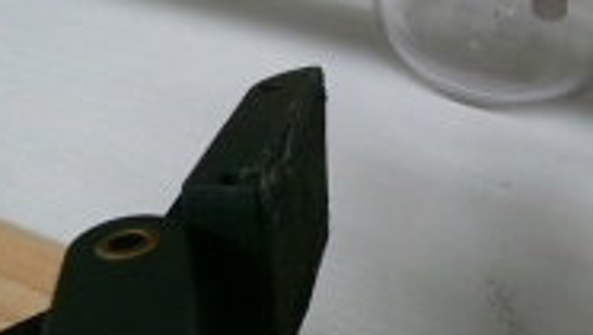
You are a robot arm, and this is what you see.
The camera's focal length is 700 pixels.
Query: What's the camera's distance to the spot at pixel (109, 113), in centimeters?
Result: 19.8 centimeters
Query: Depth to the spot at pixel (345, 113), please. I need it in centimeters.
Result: 17.9 centimeters
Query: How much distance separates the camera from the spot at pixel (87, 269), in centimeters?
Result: 7.1 centimeters
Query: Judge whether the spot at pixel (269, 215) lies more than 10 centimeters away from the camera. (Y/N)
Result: N
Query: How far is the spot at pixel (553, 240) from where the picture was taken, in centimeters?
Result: 14.7 centimeters
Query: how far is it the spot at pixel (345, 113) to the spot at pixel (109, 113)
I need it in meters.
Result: 0.065 meters
